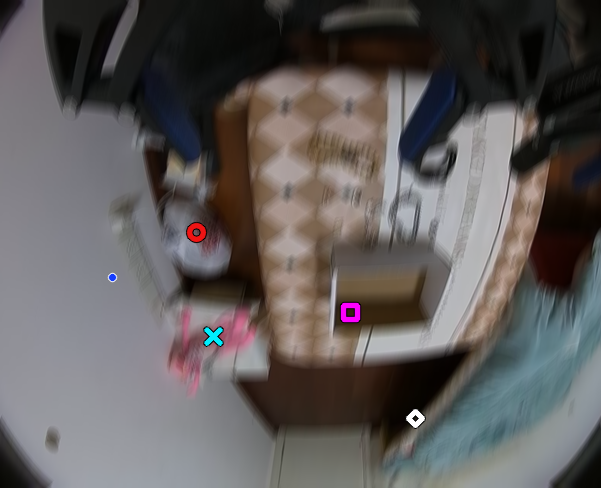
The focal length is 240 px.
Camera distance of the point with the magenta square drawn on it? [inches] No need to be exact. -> 16
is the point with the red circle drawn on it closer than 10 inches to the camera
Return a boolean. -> false
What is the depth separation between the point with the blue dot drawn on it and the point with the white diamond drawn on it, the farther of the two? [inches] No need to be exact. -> 46
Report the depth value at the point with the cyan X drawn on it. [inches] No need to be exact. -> 34
